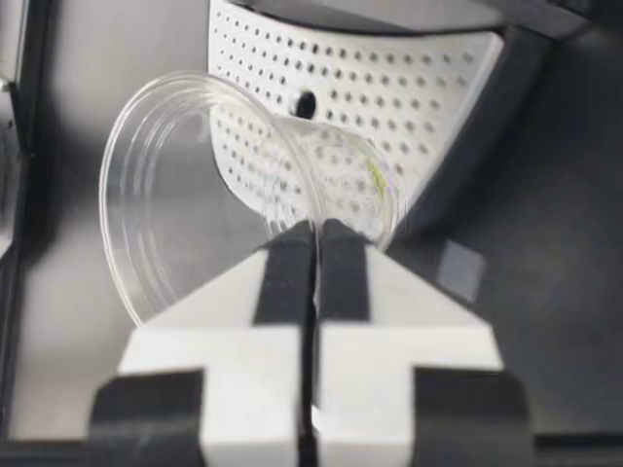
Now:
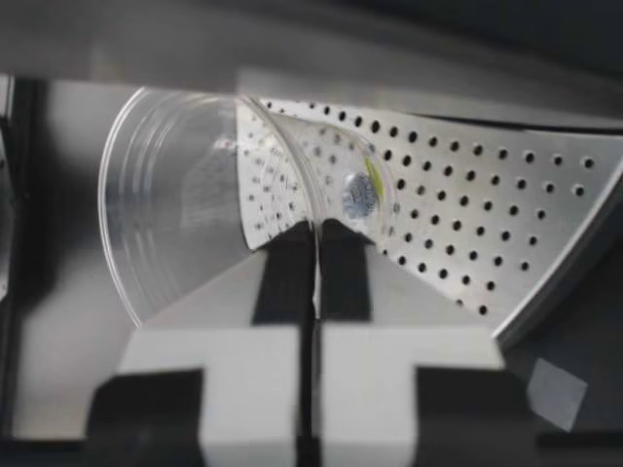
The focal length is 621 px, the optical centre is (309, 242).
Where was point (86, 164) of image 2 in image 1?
[85, 123]
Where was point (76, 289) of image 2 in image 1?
[74, 238]
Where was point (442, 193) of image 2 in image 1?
[366, 101]
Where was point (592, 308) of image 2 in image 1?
[487, 194]
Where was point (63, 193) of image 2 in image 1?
[64, 151]
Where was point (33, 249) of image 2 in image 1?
[37, 207]
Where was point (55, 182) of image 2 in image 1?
[58, 142]
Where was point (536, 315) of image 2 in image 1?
[438, 196]
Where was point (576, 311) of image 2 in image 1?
[476, 198]
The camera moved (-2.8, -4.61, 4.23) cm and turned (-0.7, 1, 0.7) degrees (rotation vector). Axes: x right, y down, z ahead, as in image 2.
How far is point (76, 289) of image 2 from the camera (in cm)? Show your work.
Same point in image 1: (74, 238)
Lens distortion: small
Without the rotation = (74, 238) rotated by (0.7, -1, -0.7) degrees = (61, 233)
Shift in y = 233 - 289 = -56 px
Pixels from centre = 233 - 242 = -9 px
Depth = (focal length * move down - pixels from centre * move ahead) / shift = (621 * (-4.61) - (-9) * 4.23) / (-56) = (-2862.81 - (-38.07)) / (-56) = -2824.74 / (-56) = 50.4 cm
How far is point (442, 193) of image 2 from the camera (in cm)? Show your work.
Same point in image 1: (366, 101)
Lens distortion: small
Without the rotation = (366, 101) rotated by (0.7, -1, -0.7) degrees = (353, 93)
Shift in y = 93 - 193 = -100 px
Pixels from centre = 93 - 242 = -149 px
Depth = (focal length * move down - pixels from centre * move ahead) / shift = (621 * (-4.61) - (-149) * 4.23) / (-100) = (-2862.81 - (-630.27)) / (-100) = -2232.54 / (-100) = 22.3 cm
